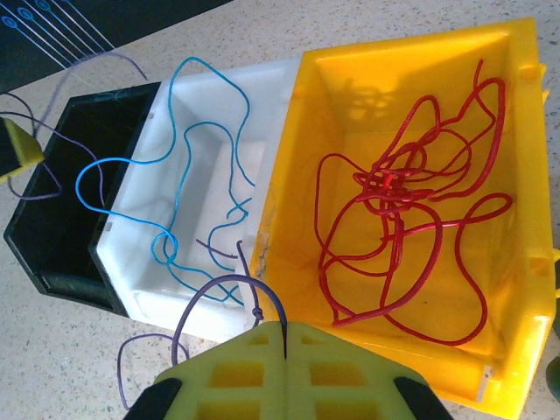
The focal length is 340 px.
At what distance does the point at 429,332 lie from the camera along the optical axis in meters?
0.195

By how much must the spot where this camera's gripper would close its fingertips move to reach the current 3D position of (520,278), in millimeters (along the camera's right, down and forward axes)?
(90, -10, 36)

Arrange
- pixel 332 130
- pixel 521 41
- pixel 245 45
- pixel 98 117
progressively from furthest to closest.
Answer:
pixel 245 45
pixel 98 117
pixel 332 130
pixel 521 41

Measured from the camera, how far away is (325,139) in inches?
8.94

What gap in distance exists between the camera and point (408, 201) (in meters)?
0.179

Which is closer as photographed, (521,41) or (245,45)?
(521,41)

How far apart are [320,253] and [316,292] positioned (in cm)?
2.6

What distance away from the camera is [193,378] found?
0.211 ft

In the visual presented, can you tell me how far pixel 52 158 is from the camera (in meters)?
0.306

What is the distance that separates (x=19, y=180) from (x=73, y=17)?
9.19 inches

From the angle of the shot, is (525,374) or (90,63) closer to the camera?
(525,374)

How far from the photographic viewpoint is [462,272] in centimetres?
20.0

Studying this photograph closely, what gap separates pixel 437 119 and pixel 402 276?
0.336 ft

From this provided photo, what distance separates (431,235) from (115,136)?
11.99 inches

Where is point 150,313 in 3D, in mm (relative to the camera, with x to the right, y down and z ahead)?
(-92, 71, 242)

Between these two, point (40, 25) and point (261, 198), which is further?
point (40, 25)

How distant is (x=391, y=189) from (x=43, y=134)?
1.687 ft

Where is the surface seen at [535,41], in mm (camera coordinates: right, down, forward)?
(116, -79, 155)

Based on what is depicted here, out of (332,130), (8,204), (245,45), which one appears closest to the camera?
(332,130)

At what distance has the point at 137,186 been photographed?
244 mm

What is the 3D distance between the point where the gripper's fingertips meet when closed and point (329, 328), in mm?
97

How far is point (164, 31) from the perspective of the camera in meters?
0.458

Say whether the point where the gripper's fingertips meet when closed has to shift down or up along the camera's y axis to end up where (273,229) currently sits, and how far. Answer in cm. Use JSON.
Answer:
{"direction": "up", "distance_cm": 2.6}

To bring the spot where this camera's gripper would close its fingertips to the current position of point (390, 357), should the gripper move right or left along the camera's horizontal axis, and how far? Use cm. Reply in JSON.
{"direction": "right", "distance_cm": 5.1}

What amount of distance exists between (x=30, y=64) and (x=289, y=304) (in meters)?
0.610

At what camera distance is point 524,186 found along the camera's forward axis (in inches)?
5.34

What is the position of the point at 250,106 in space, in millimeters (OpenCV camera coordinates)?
(-23, -79, 251)
